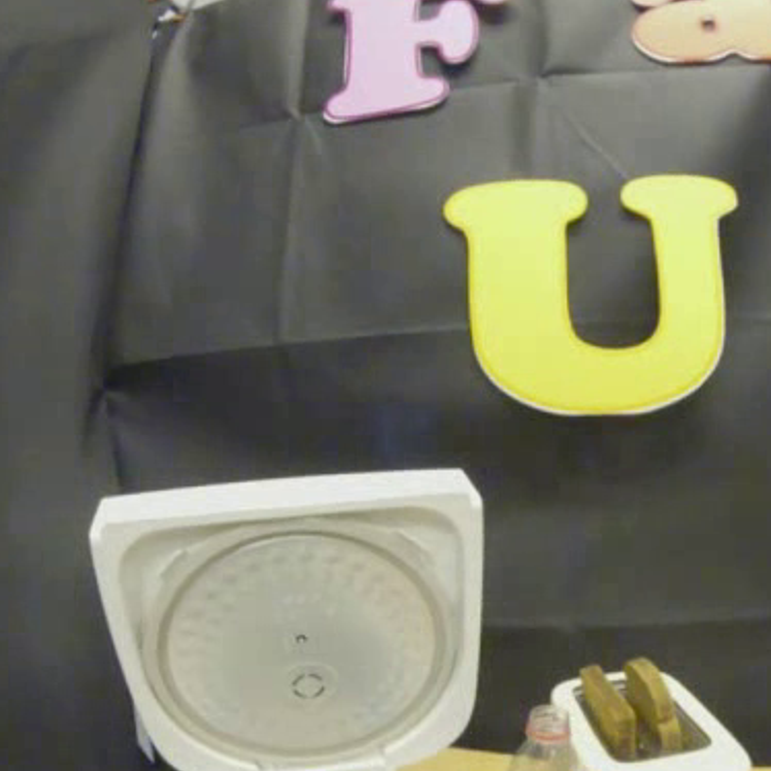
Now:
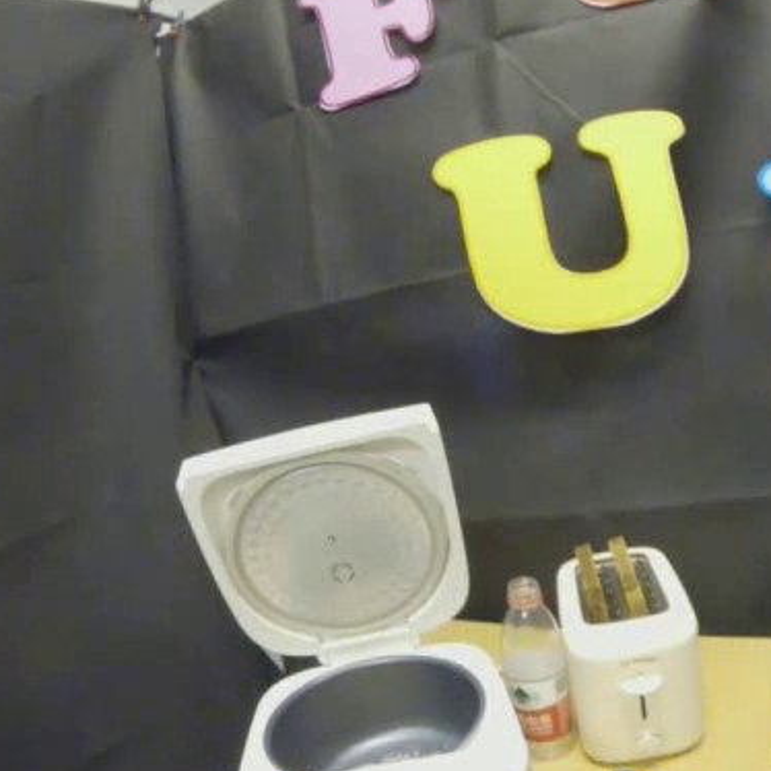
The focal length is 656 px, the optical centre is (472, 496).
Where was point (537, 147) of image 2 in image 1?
[572, 197]
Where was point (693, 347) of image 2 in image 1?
[708, 447]
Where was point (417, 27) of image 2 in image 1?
[456, 49]
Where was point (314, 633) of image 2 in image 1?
[251, 759]
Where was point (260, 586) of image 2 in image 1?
[185, 689]
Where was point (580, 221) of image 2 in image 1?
[607, 287]
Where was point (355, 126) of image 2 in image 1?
[360, 144]
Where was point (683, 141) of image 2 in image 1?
[733, 215]
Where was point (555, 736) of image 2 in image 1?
out of view
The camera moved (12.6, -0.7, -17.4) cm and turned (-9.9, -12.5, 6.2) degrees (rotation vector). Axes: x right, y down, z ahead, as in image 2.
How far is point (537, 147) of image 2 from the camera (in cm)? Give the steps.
Match in image 1: (572, 197)
Lens distortion: too large to triangulate
Estimated depth ≈ 78.6 cm
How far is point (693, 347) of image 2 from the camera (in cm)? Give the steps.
Match in image 1: (708, 447)
Lens distortion: too large to triangulate
Estimated depth ≈ 81.2 cm
